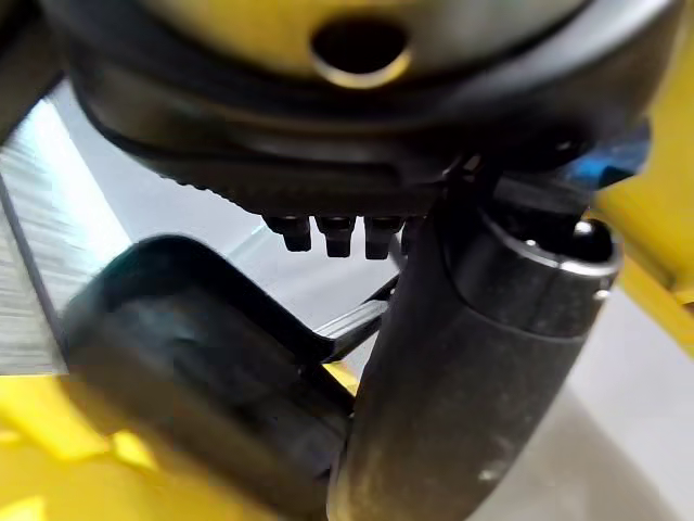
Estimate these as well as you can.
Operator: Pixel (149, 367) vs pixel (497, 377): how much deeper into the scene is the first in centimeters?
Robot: Approximately 5.9 cm
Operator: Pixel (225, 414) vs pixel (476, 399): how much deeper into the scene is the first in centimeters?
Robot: Approximately 6.6 cm
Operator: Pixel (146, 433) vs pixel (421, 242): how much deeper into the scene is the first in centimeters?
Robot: Approximately 5.5 cm
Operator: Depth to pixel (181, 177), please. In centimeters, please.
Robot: Approximately 6.1 cm
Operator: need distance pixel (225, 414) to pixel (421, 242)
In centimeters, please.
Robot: Approximately 10.7 cm
